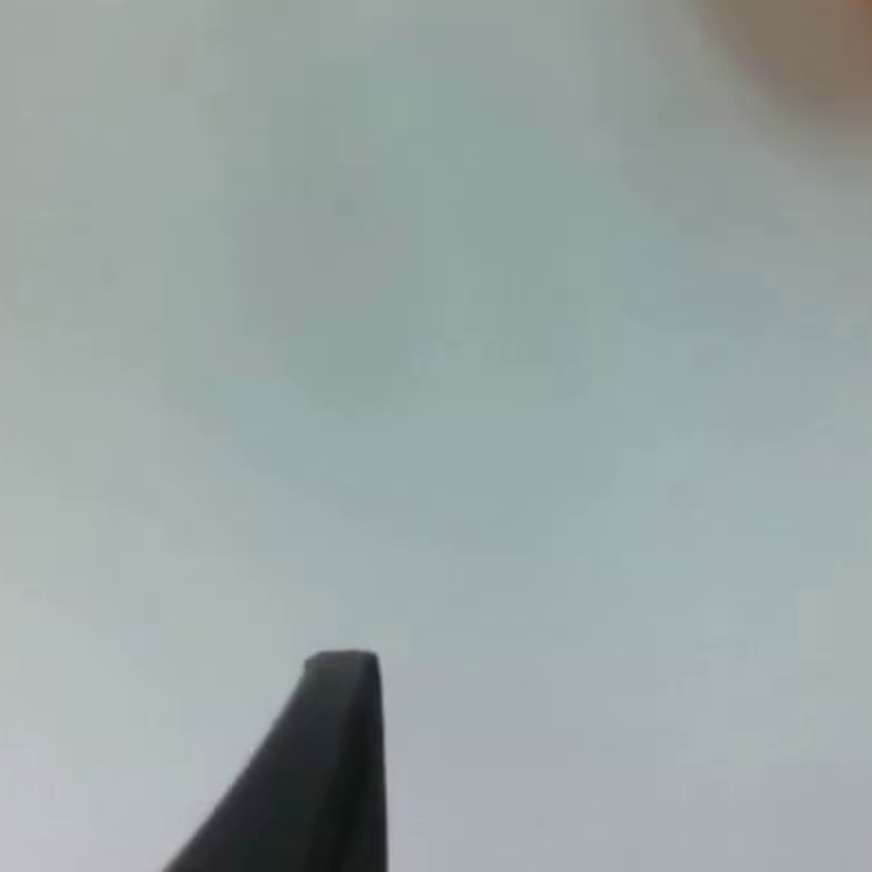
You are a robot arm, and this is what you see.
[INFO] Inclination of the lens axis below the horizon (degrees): 84 deg
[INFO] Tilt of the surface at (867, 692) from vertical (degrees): 90 deg
